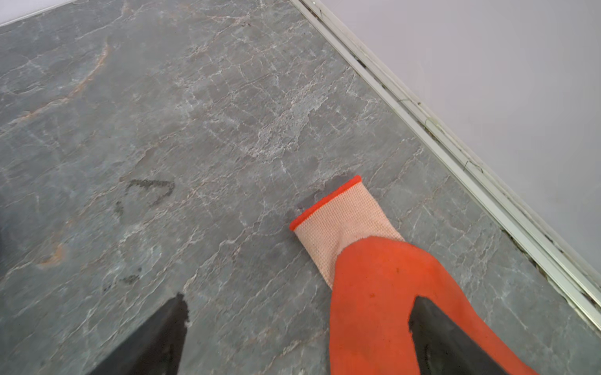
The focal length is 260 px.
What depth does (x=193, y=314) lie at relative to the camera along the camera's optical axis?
0.641 ft

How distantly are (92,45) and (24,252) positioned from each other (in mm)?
218

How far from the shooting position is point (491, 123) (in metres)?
0.26

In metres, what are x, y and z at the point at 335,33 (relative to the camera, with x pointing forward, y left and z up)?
(0.348, -0.048, 0.200)

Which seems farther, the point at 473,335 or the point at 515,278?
the point at 515,278

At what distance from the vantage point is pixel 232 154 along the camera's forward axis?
0.24 metres

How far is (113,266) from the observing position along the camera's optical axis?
207mm

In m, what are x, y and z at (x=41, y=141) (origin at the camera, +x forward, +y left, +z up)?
(0.245, 0.246, 0.042)

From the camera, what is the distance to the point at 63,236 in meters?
0.21

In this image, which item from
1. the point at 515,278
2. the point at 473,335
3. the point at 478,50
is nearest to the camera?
the point at 473,335

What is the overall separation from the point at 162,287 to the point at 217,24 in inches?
10.72

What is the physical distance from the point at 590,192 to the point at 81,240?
0.41 meters

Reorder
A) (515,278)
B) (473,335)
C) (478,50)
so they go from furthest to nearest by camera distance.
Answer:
(478,50)
(515,278)
(473,335)

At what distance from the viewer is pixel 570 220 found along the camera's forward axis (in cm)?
24.0

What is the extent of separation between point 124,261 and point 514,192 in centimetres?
36.0

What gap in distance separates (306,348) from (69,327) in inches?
6.54

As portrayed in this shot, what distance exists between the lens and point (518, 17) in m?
0.20

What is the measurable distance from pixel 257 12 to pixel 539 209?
0.36 metres

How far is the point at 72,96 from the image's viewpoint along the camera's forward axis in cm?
26.4

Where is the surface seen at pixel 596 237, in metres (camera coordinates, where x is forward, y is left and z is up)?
(0.229, -0.249, -0.038)

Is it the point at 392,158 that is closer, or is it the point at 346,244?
the point at 346,244

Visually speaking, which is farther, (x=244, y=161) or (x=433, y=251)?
(x=244, y=161)

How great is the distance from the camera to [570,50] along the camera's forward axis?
0.18 meters
